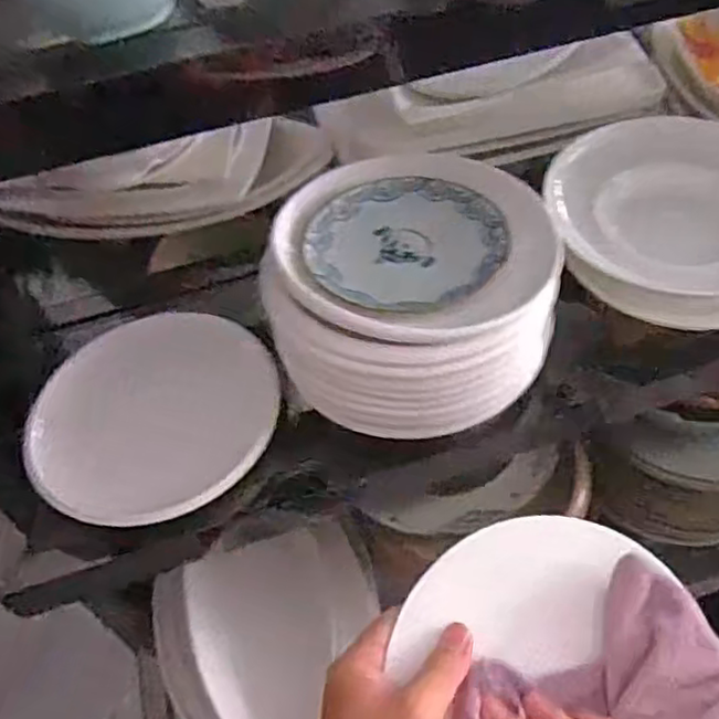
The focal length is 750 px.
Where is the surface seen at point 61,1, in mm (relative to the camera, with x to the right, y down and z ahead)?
(-167, -201, 439)

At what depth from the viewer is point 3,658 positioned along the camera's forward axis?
163.4cm

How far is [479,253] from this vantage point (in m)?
0.63

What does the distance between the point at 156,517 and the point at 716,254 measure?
0.56 metres

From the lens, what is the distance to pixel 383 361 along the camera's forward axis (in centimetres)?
59.3

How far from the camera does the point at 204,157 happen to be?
0.84 m

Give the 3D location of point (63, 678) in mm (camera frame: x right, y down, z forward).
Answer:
(-630, 684, 1650)

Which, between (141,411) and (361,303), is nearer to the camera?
(361,303)

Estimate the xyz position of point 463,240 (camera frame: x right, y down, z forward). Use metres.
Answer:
(0.090, -0.103, 0.641)

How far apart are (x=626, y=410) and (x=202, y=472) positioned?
0.46 meters

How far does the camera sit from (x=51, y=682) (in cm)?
164.6

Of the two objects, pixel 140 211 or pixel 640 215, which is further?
pixel 140 211

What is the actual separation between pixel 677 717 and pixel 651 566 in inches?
3.15

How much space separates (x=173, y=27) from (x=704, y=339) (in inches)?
23.81

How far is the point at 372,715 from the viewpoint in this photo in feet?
1.23

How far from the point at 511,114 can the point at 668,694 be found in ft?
2.11

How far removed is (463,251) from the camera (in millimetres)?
634

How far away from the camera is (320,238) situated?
650 mm

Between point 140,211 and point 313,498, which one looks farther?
point 140,211

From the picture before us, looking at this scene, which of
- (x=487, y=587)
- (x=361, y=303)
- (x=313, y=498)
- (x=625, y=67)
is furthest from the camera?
(x=625, y=67)

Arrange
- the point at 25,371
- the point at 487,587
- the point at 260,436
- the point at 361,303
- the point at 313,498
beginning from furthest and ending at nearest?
the point at 25,371, the point at 313,498, the point at 260,436, the point at 361,303, the point at 487,587

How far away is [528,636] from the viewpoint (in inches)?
16.55

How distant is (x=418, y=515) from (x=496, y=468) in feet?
0.33
